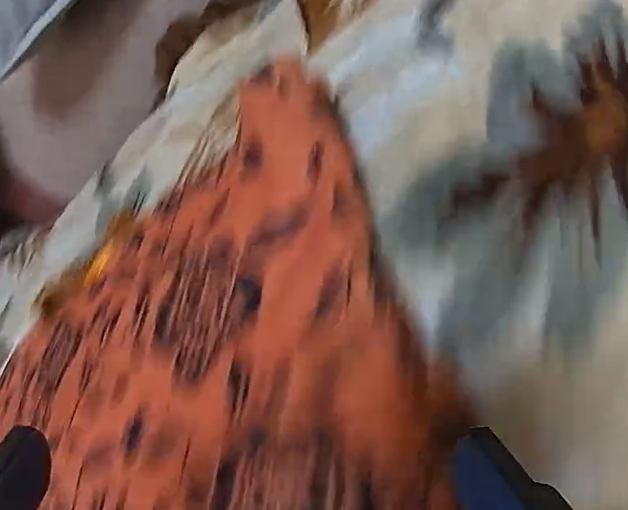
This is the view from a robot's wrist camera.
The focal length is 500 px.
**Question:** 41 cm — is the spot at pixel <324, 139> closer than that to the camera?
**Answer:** yes

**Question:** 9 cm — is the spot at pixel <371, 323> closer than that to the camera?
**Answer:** no

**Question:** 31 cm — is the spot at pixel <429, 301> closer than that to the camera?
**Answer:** yes

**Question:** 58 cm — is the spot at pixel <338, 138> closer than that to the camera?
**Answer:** yes

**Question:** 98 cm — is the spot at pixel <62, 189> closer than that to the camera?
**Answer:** yes

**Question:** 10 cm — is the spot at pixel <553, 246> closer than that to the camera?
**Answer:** no

